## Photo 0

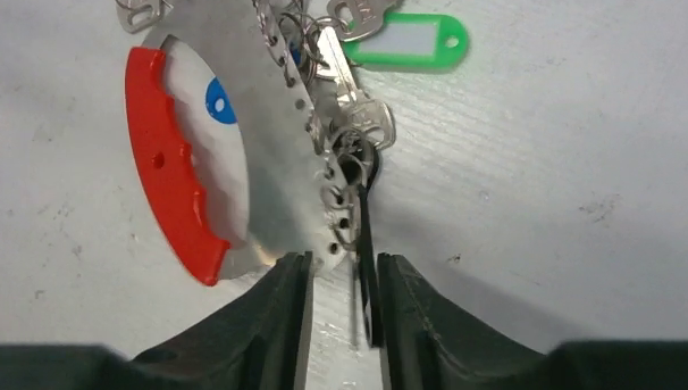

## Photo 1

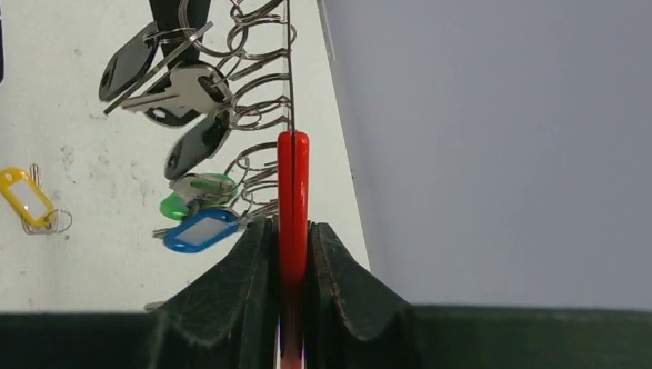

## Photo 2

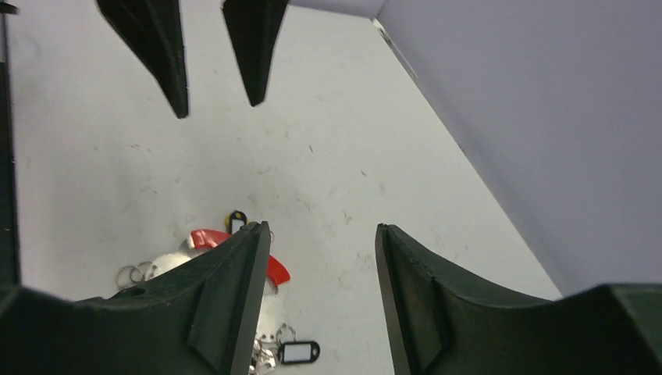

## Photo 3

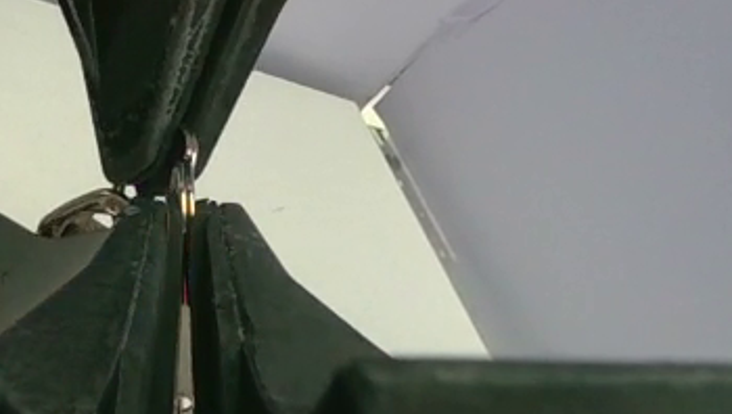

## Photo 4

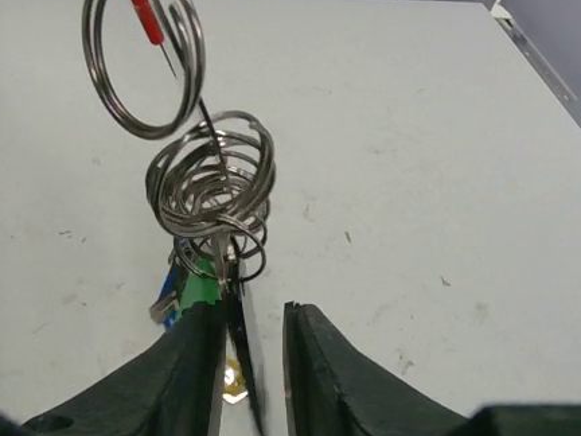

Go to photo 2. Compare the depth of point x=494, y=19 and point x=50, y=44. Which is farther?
Point x=494, y=19
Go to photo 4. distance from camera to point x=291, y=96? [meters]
Roughly 0.634 metres
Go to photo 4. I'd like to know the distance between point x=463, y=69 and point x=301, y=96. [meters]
Roughly 0.240 metres
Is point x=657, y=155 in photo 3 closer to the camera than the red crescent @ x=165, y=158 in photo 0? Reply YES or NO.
NO
